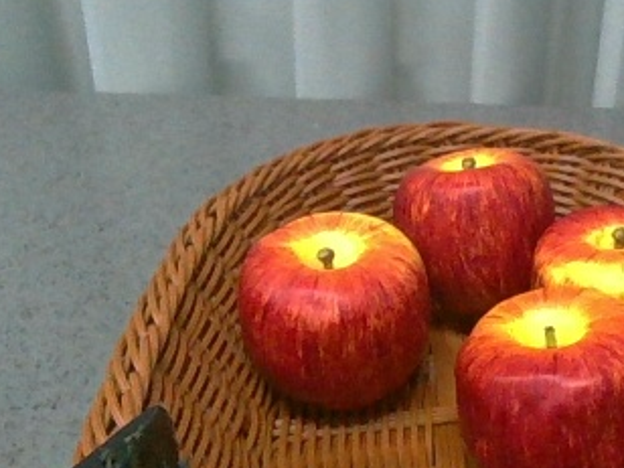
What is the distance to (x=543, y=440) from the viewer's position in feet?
0.768

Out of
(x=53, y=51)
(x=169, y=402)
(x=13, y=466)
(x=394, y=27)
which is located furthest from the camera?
(x=53, y=51)

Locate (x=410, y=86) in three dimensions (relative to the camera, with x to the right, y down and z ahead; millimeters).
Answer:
(84, -125, 682)

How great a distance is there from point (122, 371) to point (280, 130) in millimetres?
365

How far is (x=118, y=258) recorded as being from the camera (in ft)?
1.472

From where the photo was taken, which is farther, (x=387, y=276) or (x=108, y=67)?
(x=108, y=67)

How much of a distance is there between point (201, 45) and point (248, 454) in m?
0.469

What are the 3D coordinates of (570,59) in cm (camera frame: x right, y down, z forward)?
(21.0, -14.3, 64.0)

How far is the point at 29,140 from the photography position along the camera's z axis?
60.2 cm

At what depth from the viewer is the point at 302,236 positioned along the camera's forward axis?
303 mm

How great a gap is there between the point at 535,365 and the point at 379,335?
6.0 centimetres

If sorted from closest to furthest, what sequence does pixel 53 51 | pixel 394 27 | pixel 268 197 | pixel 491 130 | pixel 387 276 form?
pixel 387 276
pixel 268 197
pixel 491 130
pixel 394 27
pixel 53 51

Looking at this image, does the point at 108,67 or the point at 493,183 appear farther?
the point at 108,67

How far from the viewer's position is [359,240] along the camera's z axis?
0.975ft

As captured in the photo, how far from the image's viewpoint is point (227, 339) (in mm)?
311

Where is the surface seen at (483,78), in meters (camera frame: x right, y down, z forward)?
(0.137, -0.125, 0.639)

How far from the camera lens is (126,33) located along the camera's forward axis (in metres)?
0.663

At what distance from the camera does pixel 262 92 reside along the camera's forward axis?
71.1 cm

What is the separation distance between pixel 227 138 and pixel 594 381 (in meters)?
0.403

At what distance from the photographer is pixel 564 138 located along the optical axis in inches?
15.36

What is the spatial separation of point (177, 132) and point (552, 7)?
0.304 metres

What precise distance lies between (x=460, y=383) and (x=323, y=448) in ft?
0.209

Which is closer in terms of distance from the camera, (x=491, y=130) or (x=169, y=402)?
(x=169, y=402)
